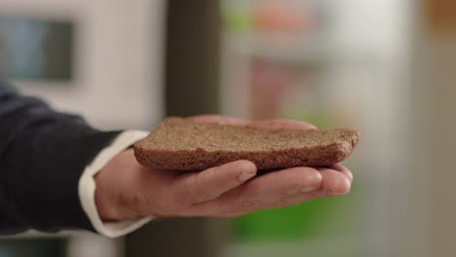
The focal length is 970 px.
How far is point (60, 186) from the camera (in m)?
0.759
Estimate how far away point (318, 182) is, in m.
0.604
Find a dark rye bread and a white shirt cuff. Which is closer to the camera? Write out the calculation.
Dark rye bread: pixel (240, 146), depth ~ 67.3 cm
White shirt cuff: pixel (91, 187), depth ~ 74.2 cm
Compare the depths: 67.3 < 74.2
Closer: dark rye bread
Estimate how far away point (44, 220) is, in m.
0.782
